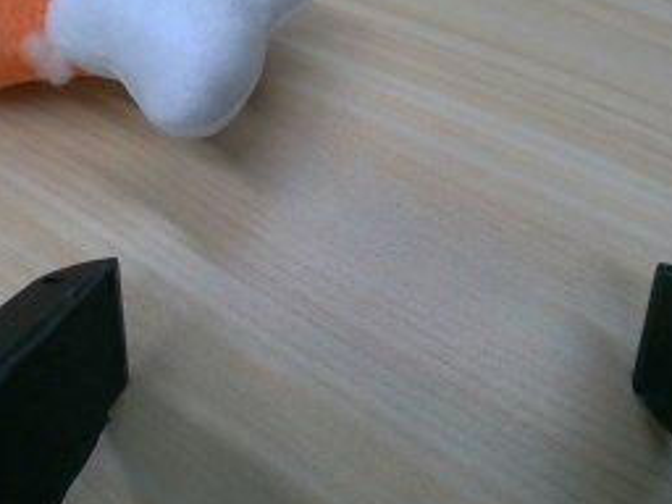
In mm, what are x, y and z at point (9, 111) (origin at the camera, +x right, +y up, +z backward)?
(-73, 31, -124)

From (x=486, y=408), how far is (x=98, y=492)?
6.5 cm

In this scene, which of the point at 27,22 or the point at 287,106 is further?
the point at 287,106

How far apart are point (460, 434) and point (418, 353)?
0.01m

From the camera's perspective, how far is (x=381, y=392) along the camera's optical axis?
0.10 metres

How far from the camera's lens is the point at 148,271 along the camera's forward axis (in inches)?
4.22

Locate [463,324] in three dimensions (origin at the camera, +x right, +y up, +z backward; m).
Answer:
(0.023, -0.013, -0.104)

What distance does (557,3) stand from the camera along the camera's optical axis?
0.469 feet

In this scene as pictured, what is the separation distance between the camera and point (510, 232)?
11.3cm

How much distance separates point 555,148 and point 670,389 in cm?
5.9

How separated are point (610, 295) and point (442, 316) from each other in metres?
0.03

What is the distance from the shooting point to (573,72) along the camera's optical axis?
0.13 meters

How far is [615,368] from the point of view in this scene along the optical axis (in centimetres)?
10.1

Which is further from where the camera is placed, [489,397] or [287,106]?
[287,106]

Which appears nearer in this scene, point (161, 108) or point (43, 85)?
point (161, 108)

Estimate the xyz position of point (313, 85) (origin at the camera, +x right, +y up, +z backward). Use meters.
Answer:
(-0.005, 0.038, -0.129)

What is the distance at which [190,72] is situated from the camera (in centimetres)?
9.3

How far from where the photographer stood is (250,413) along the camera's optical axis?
9.6cm

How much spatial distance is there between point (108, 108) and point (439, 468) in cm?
10.0

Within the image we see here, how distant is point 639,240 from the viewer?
113 millimetres
